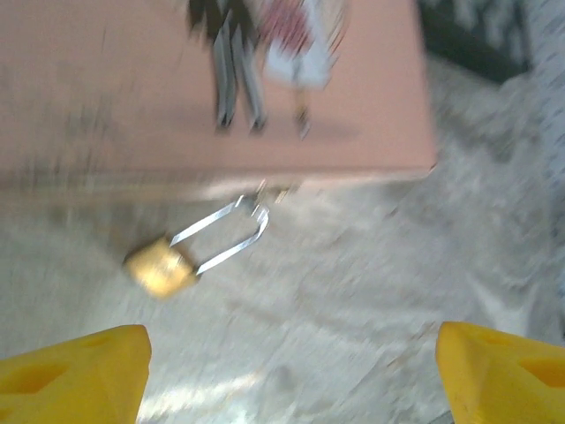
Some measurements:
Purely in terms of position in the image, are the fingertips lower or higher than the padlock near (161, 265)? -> lower
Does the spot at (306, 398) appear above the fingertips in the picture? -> no
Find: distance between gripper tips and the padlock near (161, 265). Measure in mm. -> about 102 mm
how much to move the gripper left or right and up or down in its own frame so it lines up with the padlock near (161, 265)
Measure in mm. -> left by 64 mm / down by 26 mm
